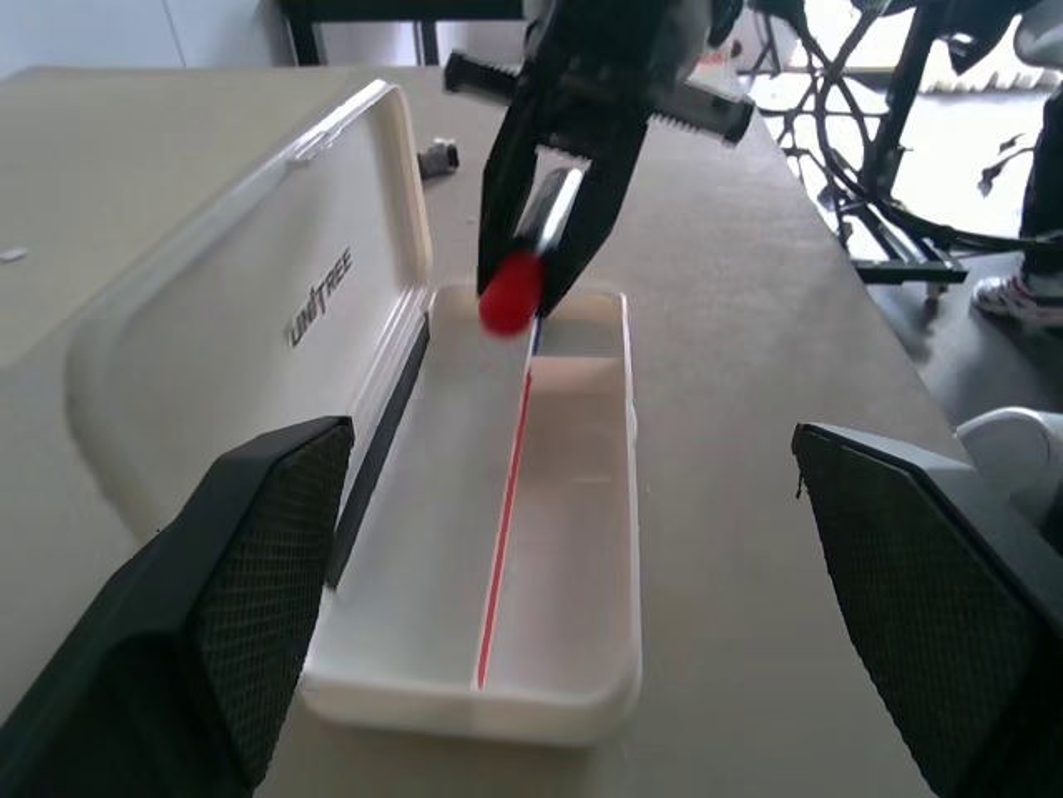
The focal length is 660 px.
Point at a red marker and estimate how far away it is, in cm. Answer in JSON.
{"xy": [517, 291], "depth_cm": 20.6}
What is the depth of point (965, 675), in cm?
6.3
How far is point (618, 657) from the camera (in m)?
0.161
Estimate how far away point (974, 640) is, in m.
0.062
